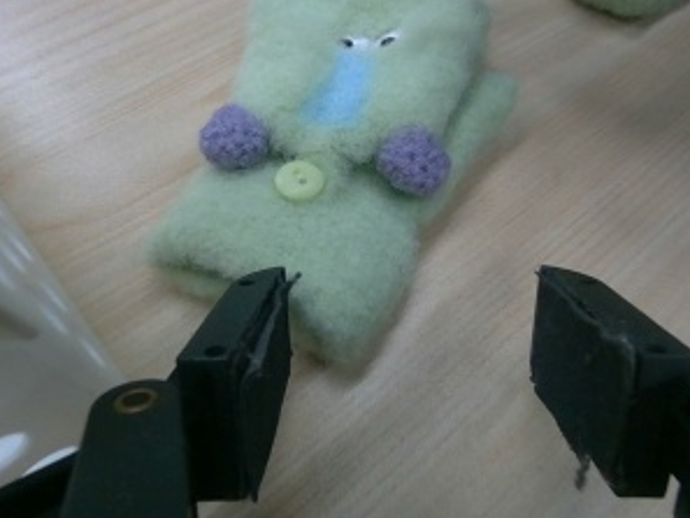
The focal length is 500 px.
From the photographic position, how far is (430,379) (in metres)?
0.111

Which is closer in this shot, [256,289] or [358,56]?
[256,289]

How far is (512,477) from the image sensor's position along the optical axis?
10.1 centimetres

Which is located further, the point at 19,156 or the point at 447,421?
the point at 19,156

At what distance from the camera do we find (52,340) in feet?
0.373

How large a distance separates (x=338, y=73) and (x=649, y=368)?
10.0 cm

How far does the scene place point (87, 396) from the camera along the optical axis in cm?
10.8

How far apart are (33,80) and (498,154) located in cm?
14.3

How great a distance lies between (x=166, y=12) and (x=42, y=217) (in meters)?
0.085

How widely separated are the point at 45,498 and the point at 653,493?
0.081 meters

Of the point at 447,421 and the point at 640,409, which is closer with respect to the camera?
the point at 640,409

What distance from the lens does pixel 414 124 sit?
4.71 inches

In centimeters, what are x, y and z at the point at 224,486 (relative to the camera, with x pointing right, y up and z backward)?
(-1.6, -3.1, -6.9)

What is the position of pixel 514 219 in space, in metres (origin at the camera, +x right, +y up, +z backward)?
(0.045, 0.010, -0.130)

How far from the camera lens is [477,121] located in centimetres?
13.7

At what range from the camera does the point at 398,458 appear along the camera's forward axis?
0.104 meters

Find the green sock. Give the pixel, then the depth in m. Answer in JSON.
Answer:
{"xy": [347, 163], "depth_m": 0.121}

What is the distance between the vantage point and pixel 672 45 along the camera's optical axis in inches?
6.18
